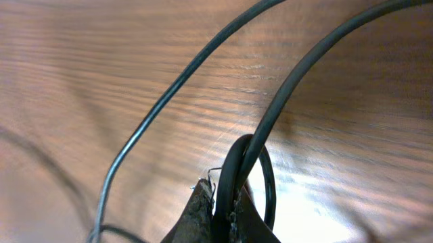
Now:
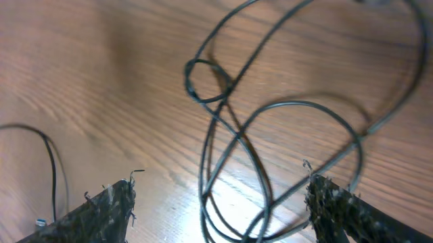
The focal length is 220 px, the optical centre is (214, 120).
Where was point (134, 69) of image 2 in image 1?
[71, 84]
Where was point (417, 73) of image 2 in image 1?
out of view
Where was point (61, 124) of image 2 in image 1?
[19, 171]
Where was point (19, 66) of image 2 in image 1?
out of view
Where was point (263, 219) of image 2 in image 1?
out of view
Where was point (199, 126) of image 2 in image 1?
[170, 155]
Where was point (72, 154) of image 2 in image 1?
[39, 207]
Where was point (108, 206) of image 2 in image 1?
on the gripper
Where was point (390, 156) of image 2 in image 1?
out of view
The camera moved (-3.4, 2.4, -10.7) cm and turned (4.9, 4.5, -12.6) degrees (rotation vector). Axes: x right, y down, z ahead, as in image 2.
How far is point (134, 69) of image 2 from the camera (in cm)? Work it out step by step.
In image 1: (71, 84)
Lens distortion: small
Without the rotation = (71, 84) rotated by (-4.9, -4.5, 12.6) degrees = (58, 68)
Disparity in x = 58 - 134 = -76 px
Pixels from centre = 58 - 214 = -156 px
Depth = (focal length * move right - pixels from centre * move ahead) / disparity = (220 * (-3.4) - (-156) * (-10.7)) / (-76) = (-748 - 1669.2) / (-76) = -2417.2 / (-76) = 31.8 cm
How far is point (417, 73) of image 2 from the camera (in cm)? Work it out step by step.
In image 1: out of view, so can't triangulate
Depth by eye ≈ 18.5 cm
